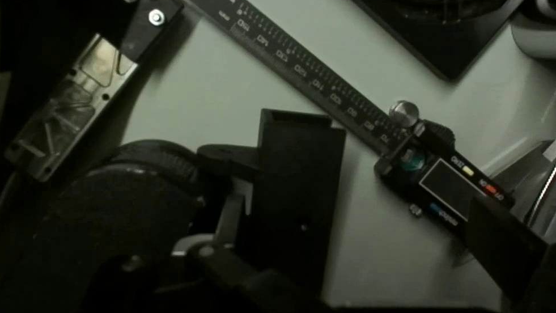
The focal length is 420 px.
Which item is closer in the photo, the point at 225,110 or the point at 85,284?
the point at 85,284

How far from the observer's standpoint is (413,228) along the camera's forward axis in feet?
0.668

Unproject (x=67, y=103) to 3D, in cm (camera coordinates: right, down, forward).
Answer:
(-8.5, -2.1, 16.8)

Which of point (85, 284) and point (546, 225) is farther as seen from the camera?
point (546, 225)

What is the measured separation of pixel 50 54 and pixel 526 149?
0.215 meters

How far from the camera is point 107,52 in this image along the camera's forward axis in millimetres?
165

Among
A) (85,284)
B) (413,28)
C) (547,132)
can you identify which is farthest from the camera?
(547,132)

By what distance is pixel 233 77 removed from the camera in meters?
0.181

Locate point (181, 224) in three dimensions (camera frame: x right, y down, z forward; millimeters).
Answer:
(-35, 25, 150)

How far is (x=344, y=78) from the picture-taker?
0.605ft

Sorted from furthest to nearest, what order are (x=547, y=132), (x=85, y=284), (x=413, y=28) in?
(x=547, y=132)
(x=413, y=28)
(x=85, y=284)

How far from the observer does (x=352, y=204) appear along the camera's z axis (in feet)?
0.652

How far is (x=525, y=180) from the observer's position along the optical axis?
19.6 cm

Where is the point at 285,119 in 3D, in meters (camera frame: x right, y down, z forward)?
(0.003, -0.015, 0.166)

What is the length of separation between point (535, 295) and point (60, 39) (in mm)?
177

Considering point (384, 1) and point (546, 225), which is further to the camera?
point (546, 225)

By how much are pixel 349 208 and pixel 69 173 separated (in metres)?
0.128

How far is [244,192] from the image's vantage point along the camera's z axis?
0.624 feet

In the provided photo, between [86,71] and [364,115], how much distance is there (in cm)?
11.7

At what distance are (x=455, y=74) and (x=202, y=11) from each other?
0.365ft

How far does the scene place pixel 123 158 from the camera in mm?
156

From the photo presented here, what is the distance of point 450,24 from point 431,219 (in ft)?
0.299

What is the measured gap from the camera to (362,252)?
20.5 centimetres
